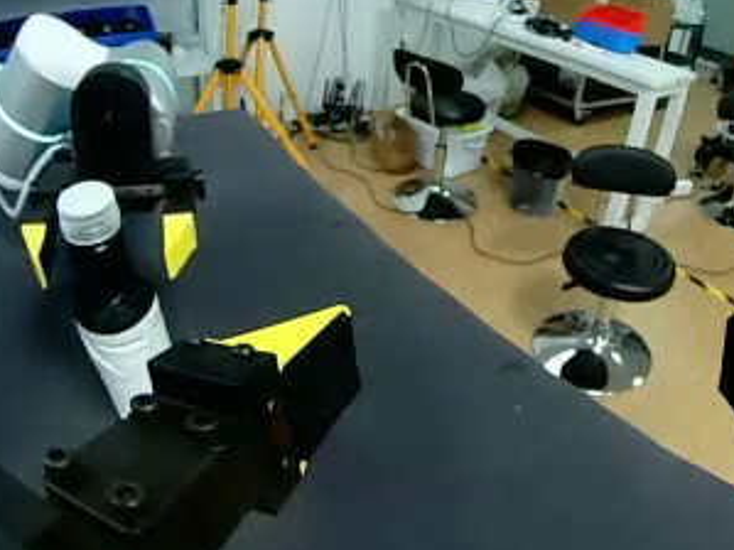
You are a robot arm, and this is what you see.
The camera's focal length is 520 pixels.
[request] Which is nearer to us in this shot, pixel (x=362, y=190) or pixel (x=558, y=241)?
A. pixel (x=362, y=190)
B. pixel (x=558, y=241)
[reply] B.
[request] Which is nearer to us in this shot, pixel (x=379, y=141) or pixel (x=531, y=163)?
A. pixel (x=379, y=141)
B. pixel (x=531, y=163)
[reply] B.
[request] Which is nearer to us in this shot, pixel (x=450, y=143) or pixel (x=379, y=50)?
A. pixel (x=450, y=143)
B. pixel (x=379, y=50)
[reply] A.
